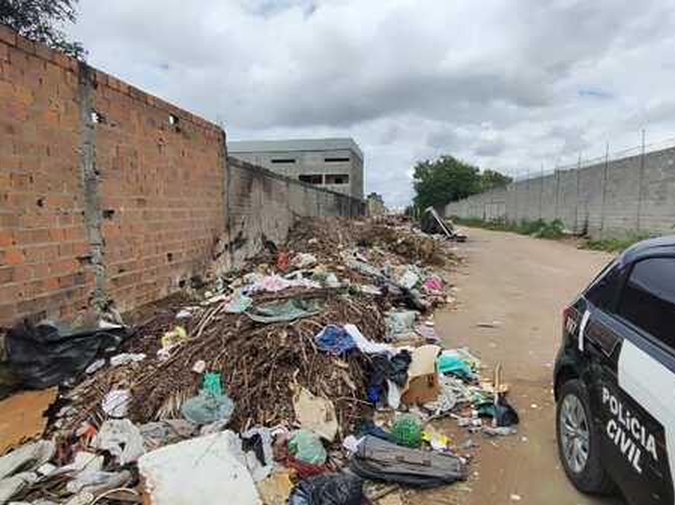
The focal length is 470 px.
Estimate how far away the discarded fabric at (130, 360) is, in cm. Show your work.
Edges: (110, 361), (147, 356)
Physical span ≈ 33.0 cm
Span in the image = √((147 - 110)² + (361 - 356)²) = 37 px
Depth = focal length · physical span / span in the image = 470 · 33.0 / 37 = 419.2 cm
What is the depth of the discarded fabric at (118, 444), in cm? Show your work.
Edges: (101, 424), (144, 453)
Physical span ≈ 33.2 cm
Span in the image = √((144 - 101)² + (453 - 424)²) = 52 px
Depth = focal length · physical span / span in the image = 470 · 33.2 / 52 = 300.1 cm
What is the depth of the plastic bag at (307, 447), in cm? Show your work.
Edges: (288, 447), (325, 447)
Physical span ≈ 24.1 cm
Span in the image = 325 - 288 = 37 px
Depth = focal length · physical span / span in the image = 470 · 24.1 / 37 = 306.1 cm
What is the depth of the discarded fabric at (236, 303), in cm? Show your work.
Edges: (224, 305), (251, 305)
Physical span ≈ 28.9 cm
Span in the image = 251 - 224 = 27 px
Depth = focal length · physical span / span in the image = 470 · 28.9 / 27 = 503.1 cm
